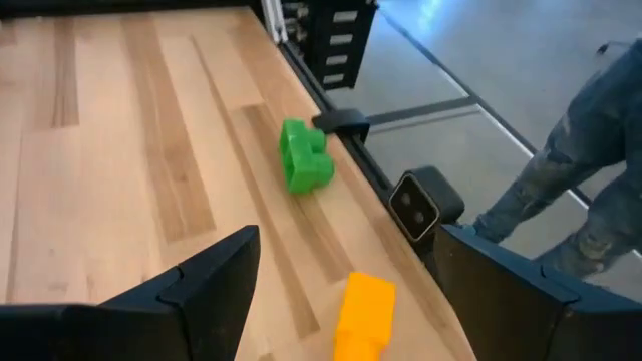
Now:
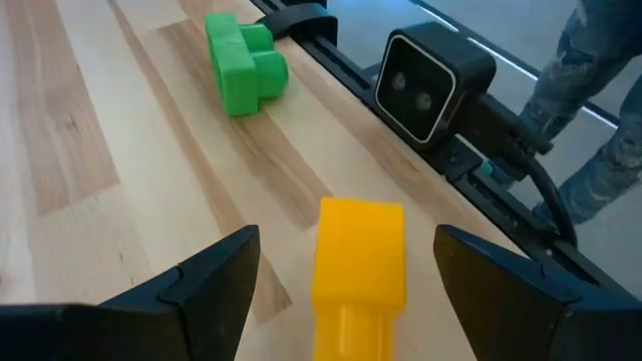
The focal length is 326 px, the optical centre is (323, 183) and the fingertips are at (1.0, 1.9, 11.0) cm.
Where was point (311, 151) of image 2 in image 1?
[342, 231]
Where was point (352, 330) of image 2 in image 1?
[358, 352]
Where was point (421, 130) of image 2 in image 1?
[415, 232]
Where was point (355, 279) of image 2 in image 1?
[364, 325]
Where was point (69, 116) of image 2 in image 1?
[182, 171]
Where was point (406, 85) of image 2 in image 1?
[410, 203]
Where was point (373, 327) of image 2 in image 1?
[369, 353]
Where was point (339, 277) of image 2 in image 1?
[356, 322]
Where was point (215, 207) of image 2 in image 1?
[278, 260]
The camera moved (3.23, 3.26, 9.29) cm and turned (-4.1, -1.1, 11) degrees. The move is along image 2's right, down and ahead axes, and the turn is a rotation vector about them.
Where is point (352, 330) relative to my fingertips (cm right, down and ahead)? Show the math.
In image 1: (358, 352)
Lens distortion: small
With the camera's turn undone = (358, 352) rotated by (4.1, 1.1, -11) degrees = (392, 314)
Parallax in x = 392 - 352 = 40 px
Pixels from centre = 392 - 323 = 69 px
Depth = (focal length · move right - pixels from centre · move ahead) / parallax = (326 · 3.23 - 69 · 9.29) / 40 = (1052.98 - 641.01) / 40 = 411.97 / 40 = 10.3 cm
Right of the camera = (x - centre x) · depth / focal length = (352 - 323) · 10.3 / 326 = 0.9 cm
Down from the camera = (y - centre y) · depth / focal length = (330 - 183) · 10.3 / 326 = 4.6 cm
Offset = (right, down, depth) - fingertips = (0.9, 4.6, 10.3) - (1.0, 1.9, 11.0) = (-0.1, 2.7, -0.7) cm
If I closed now, would that point be between the fingertips? no
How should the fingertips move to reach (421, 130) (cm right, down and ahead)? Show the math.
In image 1: (415, 232)
Lens distortion: small
With the camera's turn undone = (415, 232) rotated by (4.1, 1.1, -11) degrees = (427, 190)
Parallax in y = 190 - 130 = 60 px
Pixels from centre = 190 - 183 = 7 px
Depth = (focal length · move down - pixels from centre · move ahead) / parallax = (326 · 3.26 - 7 · 9.29) / 60 = (1062.76 - 65.03) / 60 = 997.73 / 60 = 16.6 cm
Right of the camera = (x - centre x) · depth / focal length = (421 - 323) · 16.6 / 326 = 5.0 cm
Down from the camera = (y - centre y) · depth / focal length = (130 - 183) · 16.6 / 326 = -2.7 cm
Offset = (right, down, depth) - fingertips = (5.0, -2.7, 16.6) - (1.0, 1.9, 11.0) = (4.0, -4.6, 5.6) cm
If I closed now, would that point be between the fingertips? no
